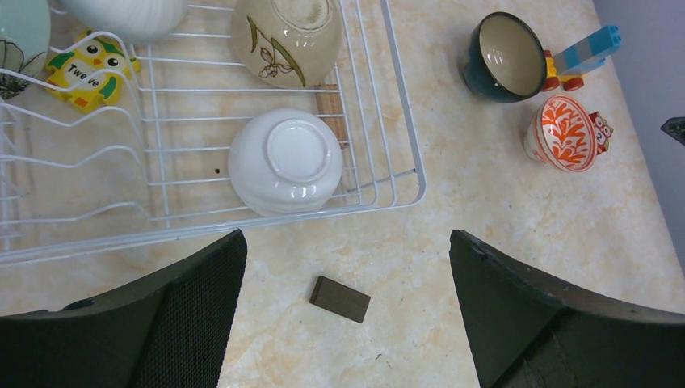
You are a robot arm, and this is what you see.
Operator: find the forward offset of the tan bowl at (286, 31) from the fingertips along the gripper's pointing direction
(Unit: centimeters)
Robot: 23.7 cm
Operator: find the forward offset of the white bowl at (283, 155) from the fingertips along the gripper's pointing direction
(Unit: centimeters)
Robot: 13.9 cm
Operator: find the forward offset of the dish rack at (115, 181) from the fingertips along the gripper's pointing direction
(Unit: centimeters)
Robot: 13.1 cm
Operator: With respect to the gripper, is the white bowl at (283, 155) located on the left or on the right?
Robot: Left
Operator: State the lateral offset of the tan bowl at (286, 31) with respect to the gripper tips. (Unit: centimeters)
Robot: Left 5.7 cm
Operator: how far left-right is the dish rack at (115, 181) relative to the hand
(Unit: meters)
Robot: Left 0.214 m
